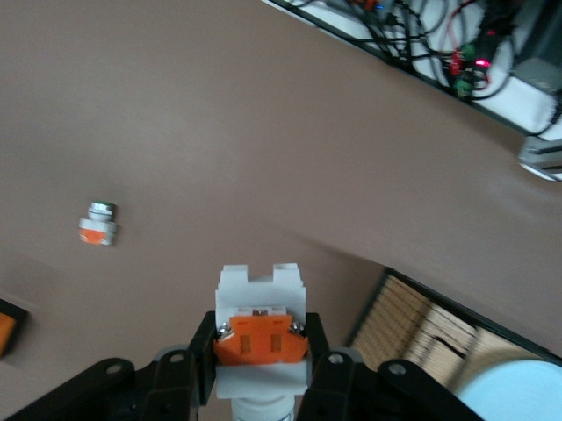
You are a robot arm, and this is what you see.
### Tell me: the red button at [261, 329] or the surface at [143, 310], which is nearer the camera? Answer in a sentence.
Of the red button at [261, 329] and the surface at [143, 310], the one in front from the camera's view is the red button at [261, 329].

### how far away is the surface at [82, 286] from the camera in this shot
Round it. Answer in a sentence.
Seen from the camera, the surface at [82, 286] lies at a depth of 53 cm.

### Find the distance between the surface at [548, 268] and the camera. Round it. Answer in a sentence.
The estimated depth of the surface at [548, 268] from the camera is 54 cm.

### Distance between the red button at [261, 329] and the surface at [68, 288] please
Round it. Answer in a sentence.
The estimated distance from the surface at [68, 288] to the red button at [261, 329] is 52 cm.

